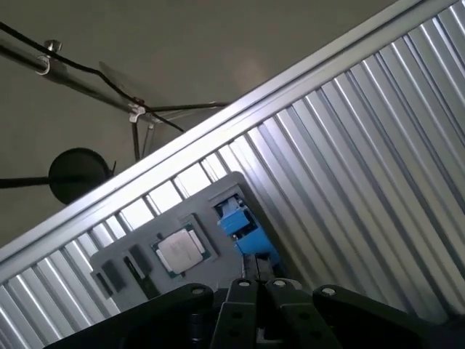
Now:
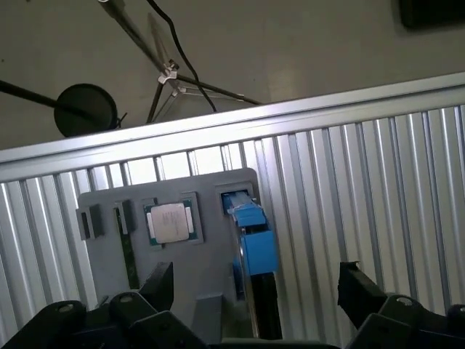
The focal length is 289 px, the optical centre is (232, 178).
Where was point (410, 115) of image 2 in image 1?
[364, 61]
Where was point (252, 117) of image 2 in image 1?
[217, 123]
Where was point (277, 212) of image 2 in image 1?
[276, 202]
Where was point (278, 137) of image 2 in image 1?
[249, 132]
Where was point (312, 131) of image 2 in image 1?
[278, 114]
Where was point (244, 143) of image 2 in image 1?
[220, 150]
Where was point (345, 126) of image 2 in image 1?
[307, 97]
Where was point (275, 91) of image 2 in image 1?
[243, 86]
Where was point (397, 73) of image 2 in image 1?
[350, 21]
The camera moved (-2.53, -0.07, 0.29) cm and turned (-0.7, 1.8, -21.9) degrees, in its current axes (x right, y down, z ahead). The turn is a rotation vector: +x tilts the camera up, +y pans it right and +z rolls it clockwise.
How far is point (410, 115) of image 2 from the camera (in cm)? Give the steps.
Same point in image 1: (364, 61)
Lens distortion: small
With the camera's turn undone = (364, 61) rotated by (0.7, -1.8, 21.9) degrees = (388, 114)
Disparity in x = 388 - 410 = -22 px
Pixels from centre = 388 - 232 = 156 px
Depth = (focal length · move right - pixels from centre · move ahead) / disparity = (289 · (-2.53) - 156 · 0.29) / (-22) = (-731.17 - 45.24) / (-22) = -776.41 / (-22) = 35.3 cm
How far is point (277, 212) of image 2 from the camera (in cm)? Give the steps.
Same point in image 1: (276, 202)
Lens distortion: small
With the camera's turn undone = (276, 202) rotated by (0.7, -1.8, 21.9) degrees = (256, 211)
Disparity in x = 256 - 277 = -21 px
Pixels from centre = 256 - 232 = 24 px
Depth = (focal length · move right - pixels from centre · move ahead) / disparity = (289 · (-2.53) - 24 · 0.29) / (-21) = (-731.17 - 6.96) / (-21) = -738.13 / (-21) = 35.1 cm
